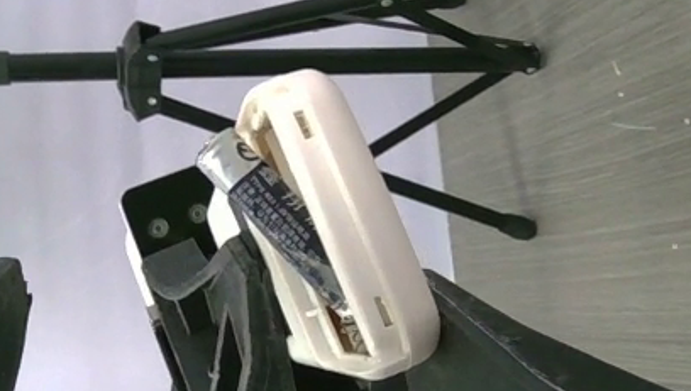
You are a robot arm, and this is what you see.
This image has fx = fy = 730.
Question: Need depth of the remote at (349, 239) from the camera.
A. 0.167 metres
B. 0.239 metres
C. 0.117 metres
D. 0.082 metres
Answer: C

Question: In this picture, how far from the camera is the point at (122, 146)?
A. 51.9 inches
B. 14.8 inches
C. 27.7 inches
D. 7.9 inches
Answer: C

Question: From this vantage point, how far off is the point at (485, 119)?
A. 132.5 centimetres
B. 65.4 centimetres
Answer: B

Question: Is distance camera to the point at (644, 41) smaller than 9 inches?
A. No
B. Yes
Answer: A

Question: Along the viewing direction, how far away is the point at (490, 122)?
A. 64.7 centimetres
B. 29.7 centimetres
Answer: A

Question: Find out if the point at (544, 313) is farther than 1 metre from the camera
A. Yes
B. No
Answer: B

